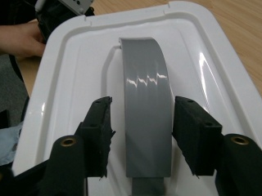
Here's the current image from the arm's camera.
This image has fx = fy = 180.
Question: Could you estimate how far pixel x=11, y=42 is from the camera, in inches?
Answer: 11.3 in.

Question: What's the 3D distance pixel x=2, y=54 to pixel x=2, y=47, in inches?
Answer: 1.1 in.

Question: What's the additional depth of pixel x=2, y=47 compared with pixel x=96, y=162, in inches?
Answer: 8.6 in.

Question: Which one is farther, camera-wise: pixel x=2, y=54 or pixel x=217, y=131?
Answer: Pixel x=2, y=54.

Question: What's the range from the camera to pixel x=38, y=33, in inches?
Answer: 11.6 in.

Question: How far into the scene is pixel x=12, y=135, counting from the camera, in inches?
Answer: 13.1 in.

